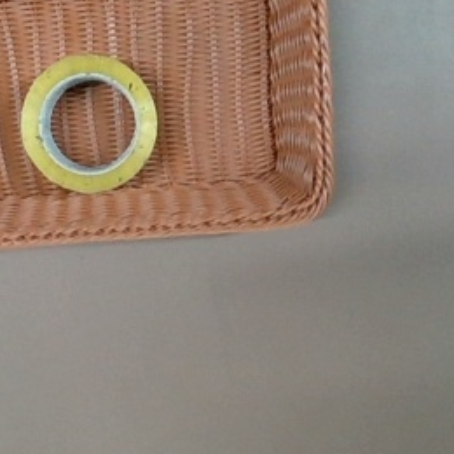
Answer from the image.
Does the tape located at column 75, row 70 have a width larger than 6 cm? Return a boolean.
True

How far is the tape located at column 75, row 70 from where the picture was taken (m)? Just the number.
0.549

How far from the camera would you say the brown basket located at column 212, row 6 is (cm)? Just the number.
58.9

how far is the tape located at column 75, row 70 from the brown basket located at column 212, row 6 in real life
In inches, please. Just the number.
5.4

